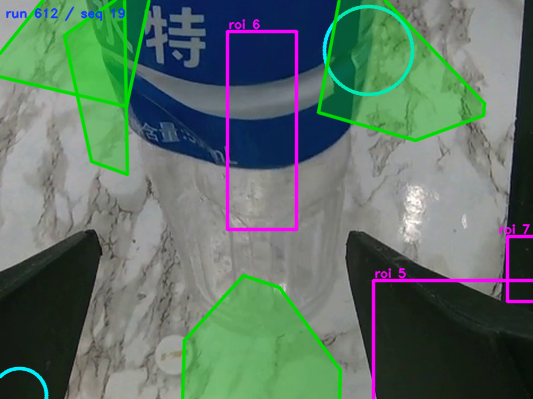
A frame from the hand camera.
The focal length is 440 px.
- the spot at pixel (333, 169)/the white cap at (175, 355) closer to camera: The white cap at (175, 355).
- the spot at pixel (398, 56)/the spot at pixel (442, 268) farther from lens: The spot at pixel (398, 56).
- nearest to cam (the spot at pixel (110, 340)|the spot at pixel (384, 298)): The spot at pixel (384, 298).
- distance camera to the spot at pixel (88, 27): 46 cm.
